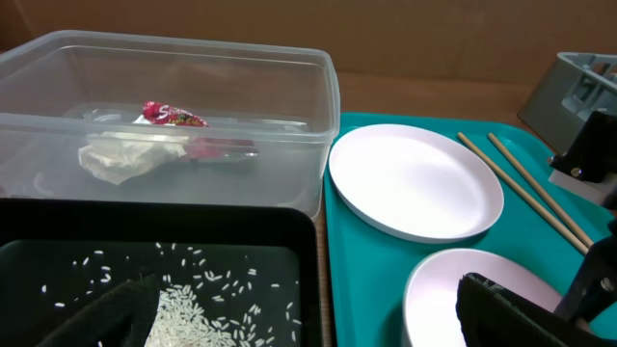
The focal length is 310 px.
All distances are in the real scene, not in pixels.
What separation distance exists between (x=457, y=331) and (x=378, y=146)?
0.733 feet

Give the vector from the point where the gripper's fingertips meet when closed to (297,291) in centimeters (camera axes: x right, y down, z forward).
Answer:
(-0.9, 5.8, 15.1)

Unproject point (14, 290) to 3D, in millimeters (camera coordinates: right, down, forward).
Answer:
(-214, 84, 226)

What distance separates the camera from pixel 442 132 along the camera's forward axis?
1.465 feet

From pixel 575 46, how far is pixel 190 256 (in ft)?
2.412

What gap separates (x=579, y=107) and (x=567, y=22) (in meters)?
0.235

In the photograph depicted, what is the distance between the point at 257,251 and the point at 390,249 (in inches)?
4.73

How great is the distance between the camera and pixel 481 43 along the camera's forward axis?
1.859 ft

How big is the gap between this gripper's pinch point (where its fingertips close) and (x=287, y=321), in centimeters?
15.2

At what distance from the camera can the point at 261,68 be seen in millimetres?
377

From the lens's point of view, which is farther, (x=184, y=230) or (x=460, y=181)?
(x=460, y=181)

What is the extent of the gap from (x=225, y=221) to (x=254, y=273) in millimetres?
49

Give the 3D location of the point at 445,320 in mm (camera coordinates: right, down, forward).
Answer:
(100, 107, 228)

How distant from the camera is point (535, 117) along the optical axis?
19.13 inches

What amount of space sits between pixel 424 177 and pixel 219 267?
24.3 centimetres

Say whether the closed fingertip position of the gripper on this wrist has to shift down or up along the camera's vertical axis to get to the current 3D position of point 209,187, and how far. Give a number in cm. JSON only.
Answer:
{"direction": "up", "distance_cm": 2.3}

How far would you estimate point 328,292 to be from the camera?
0.247 meters

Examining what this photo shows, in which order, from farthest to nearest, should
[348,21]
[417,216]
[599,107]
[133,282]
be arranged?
[348,21], [599,107], [417,216], [133,282]

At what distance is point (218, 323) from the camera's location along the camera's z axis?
0.727ft

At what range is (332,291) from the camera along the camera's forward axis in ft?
0.769

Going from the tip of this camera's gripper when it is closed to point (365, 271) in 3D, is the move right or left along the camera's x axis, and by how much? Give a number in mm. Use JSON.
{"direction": "right", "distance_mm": 48}

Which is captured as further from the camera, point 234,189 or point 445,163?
point 445,163

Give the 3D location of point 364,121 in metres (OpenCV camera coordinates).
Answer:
(0.076, -0.073, 0.437)

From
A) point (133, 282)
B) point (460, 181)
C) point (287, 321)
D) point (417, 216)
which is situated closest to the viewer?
point (133, 282)

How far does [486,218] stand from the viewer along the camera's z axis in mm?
310

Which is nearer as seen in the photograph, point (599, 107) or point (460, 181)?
point (460, 181)

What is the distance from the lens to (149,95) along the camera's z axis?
0.400 m
